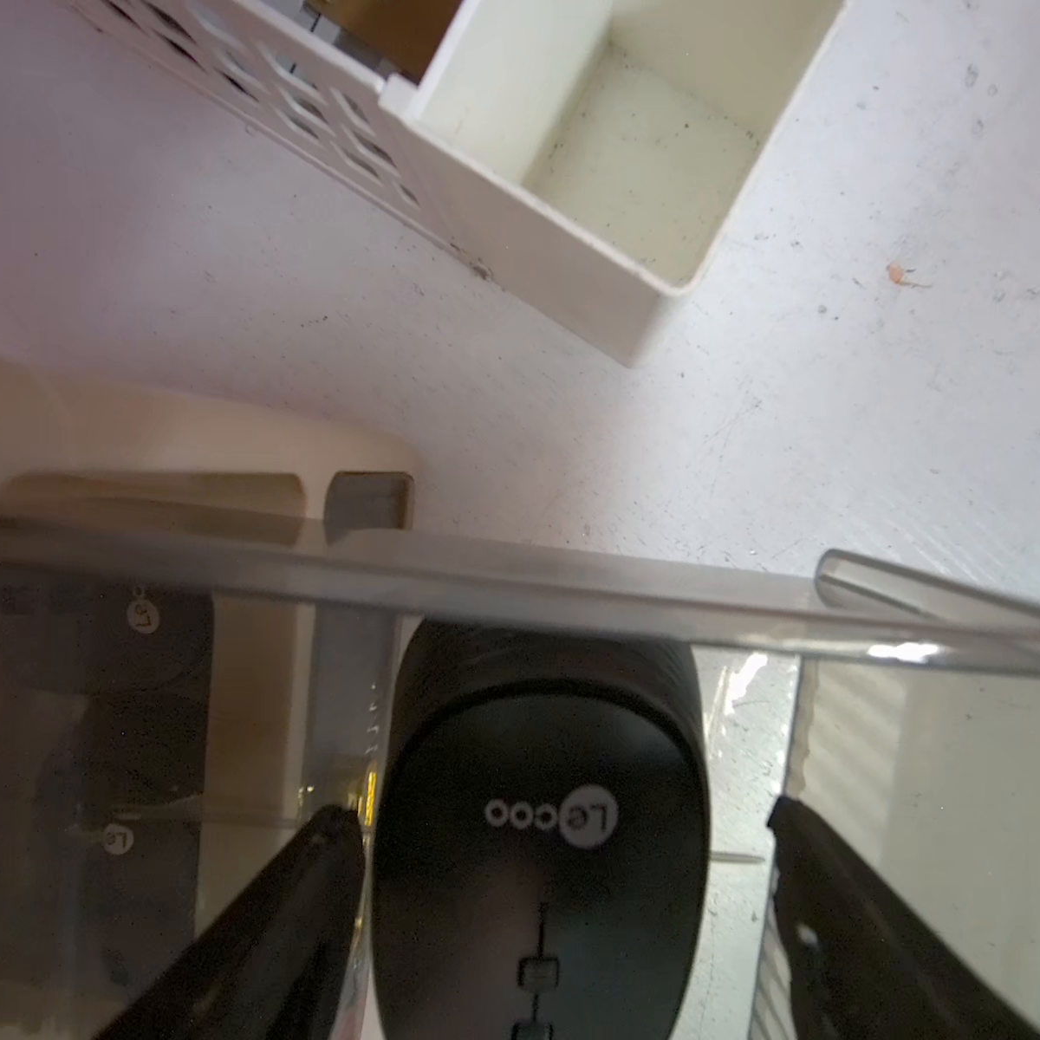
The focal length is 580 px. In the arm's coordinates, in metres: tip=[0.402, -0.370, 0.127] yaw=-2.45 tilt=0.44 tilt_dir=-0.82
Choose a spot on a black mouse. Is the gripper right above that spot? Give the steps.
Black mouse: pixel (542, 810)
Going straight down, the gripper lands at: (559, 841)
Offset right in the image ≈ -0.002 m
Offset up in the image ≈ 0.007 m
Image right, in the arm's axes = (cos(yaw), sin(yaw)) = (cos(-2.45), sin(-2.45)) = (-0.770, -0.638)
Image up, in the arm's axes = (-sin(yaw), cos(yaw)) = (0.638, -0.770)
Move = offset right × image right + offset up × image up = -0.002 × (-0.770, -0.638) + 0.007 × (0.638, -0.770) = (0.006, -0.004) m
Target = tip + move = (0.402, -0.370) + (0.006, -0.004) = (0.408, -0.374) m
Length of the move = √(0.006² + (-0.004)²) = 0.007 m
Lined up (within 0.02 m)? 0.007 < 0.02, so yes
